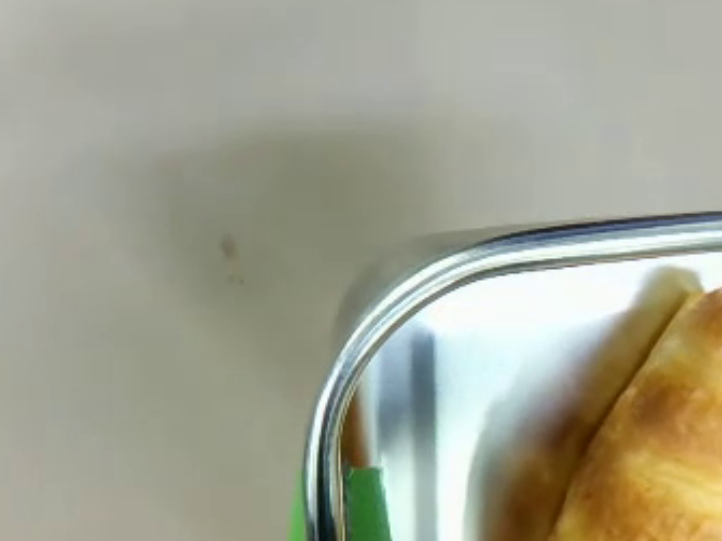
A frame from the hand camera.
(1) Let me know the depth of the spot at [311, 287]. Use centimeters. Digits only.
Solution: 31.9
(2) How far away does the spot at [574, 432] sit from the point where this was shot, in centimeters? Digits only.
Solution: 15.9
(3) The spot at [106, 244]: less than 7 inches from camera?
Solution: No.
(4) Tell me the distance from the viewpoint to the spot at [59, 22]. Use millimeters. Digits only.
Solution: 290
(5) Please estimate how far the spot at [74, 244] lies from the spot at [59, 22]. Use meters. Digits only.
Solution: 0.091
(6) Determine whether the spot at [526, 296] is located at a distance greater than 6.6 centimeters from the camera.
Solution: Yes.
